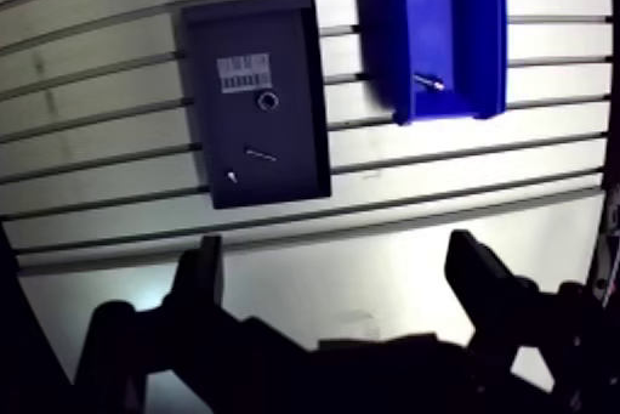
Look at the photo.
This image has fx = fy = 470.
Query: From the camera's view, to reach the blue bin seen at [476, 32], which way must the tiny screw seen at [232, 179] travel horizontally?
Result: Right.
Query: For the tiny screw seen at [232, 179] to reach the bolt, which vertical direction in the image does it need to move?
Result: Up.
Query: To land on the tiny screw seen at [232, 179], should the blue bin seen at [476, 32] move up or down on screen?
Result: Down.
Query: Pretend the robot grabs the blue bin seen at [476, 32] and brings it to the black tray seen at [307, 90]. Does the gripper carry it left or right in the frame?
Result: Left.
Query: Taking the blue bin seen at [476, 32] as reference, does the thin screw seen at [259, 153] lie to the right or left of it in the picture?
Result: Left.
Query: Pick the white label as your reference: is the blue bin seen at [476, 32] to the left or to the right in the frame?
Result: Right.
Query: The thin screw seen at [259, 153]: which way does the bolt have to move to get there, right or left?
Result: Left.
